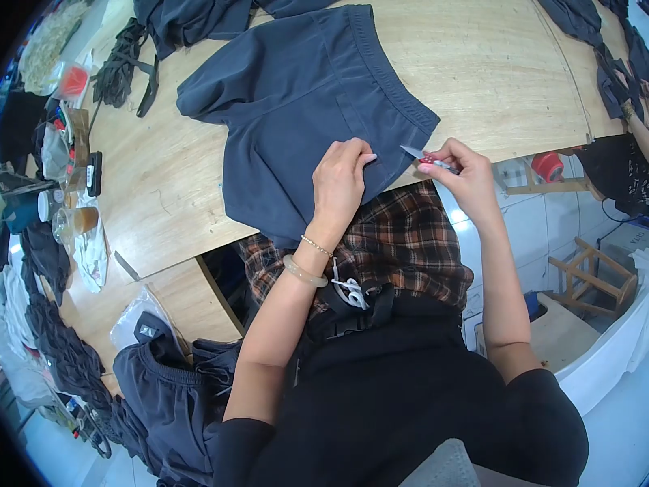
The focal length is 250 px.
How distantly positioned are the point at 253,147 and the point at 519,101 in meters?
0.49

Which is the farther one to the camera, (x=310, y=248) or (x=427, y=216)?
(x=427, y=216)

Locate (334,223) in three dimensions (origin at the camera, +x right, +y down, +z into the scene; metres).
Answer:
(0.012, -0.025, 0.317)

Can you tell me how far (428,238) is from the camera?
39.1cm

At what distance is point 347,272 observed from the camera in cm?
40.8

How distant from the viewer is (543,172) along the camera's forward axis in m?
0.48

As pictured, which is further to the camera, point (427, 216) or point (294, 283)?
point (427, 216)

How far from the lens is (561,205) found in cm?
101.2

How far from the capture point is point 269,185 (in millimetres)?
368

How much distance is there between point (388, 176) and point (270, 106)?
0.21 metres

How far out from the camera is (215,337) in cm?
51.5

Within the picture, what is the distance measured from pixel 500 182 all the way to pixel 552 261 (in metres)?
0.72

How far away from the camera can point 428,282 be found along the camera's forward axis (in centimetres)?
36.5

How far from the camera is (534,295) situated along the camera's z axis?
3.624ft

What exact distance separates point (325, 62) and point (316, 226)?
259mm

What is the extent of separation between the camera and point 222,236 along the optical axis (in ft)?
1.35

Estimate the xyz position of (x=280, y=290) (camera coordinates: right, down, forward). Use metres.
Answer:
(-0.058, 0.060, 0.316)

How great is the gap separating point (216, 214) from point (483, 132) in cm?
48.7

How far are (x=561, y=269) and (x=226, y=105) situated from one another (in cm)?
196.8

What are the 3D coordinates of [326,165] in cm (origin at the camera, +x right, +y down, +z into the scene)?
(0.2, -9.7, 30.3)
